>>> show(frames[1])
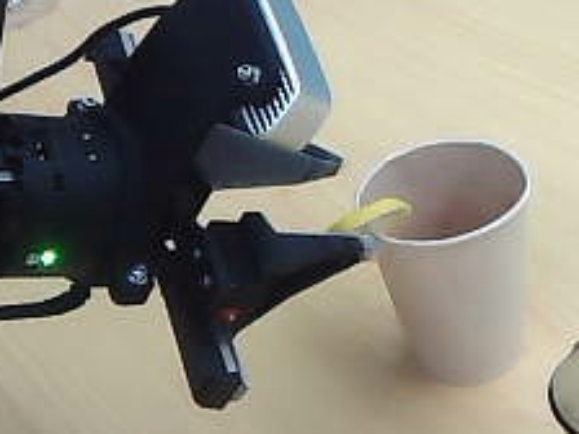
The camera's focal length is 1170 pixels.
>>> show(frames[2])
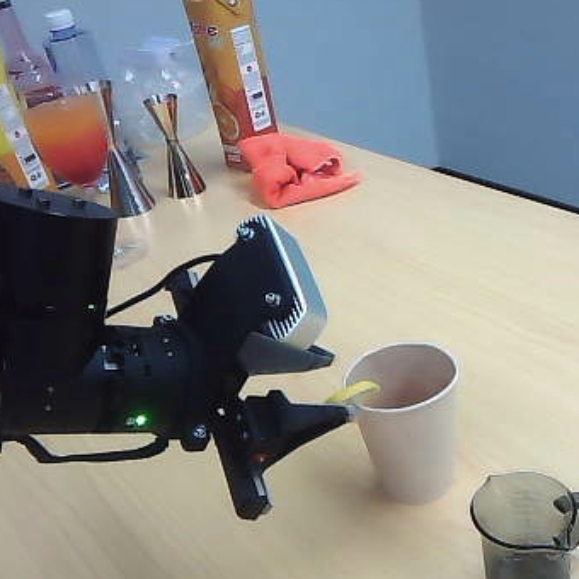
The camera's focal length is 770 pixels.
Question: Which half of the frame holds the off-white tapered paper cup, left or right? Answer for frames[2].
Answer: right

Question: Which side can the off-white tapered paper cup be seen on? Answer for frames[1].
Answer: right

